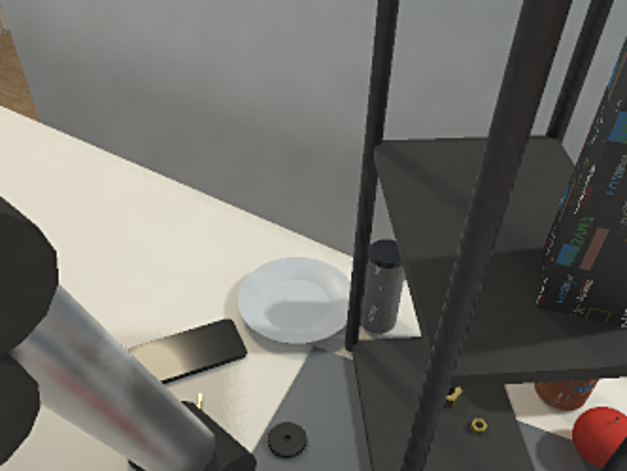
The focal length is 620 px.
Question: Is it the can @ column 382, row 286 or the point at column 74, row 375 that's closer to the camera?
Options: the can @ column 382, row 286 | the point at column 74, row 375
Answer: the point at column 74, row 375

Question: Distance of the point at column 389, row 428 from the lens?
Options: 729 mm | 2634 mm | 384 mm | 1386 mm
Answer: 729 mm

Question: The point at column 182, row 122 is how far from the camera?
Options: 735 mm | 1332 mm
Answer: 1332 mm

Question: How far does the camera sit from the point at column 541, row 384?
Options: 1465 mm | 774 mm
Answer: 774 mm

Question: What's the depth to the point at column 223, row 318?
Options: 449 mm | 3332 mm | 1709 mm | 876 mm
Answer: 876 mm

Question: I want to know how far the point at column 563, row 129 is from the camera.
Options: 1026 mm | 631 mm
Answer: 631 mm

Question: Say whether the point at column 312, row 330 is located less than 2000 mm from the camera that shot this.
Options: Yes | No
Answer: Yes

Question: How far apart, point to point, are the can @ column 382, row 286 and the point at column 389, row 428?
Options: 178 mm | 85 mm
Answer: 178 mm

